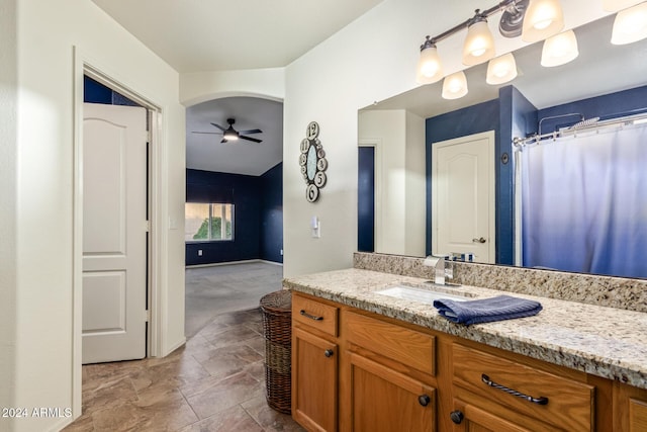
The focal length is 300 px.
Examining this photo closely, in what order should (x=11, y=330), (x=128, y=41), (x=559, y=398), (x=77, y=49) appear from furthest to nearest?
(x=128, y=41), (x=77, y=49), (x=11, y=330), (x=559, y=398)

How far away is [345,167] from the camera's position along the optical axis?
213 centimetres

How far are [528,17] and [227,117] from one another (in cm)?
499

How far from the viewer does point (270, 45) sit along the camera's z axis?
2338 millimetres

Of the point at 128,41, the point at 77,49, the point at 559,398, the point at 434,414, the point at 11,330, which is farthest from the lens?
the point at 128,41

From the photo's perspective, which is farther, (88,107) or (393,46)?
(88,107)

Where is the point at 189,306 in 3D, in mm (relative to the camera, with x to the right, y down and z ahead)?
(-1887, 1267, 4219)

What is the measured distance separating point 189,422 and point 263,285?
12.8ft

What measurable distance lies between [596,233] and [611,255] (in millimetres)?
89

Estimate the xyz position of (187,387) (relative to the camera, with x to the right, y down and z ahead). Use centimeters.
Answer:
(-96, 121, 211)

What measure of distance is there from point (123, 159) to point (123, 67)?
721 millimetres

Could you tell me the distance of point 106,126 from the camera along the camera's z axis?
2.47 metres

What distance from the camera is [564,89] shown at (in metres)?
1.21

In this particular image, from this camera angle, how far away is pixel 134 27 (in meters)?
2.16

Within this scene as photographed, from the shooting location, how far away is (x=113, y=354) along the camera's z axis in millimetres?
2498

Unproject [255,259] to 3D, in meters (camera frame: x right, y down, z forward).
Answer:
(-2.03, 1.29, 8.91)

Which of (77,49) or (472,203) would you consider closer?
(472,203)

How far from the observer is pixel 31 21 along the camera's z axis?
60.6 inches

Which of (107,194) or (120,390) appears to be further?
(107,194)

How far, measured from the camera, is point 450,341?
98cm

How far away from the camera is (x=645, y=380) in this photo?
2.02 feet

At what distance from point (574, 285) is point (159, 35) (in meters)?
2.92

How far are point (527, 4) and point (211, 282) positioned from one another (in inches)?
231
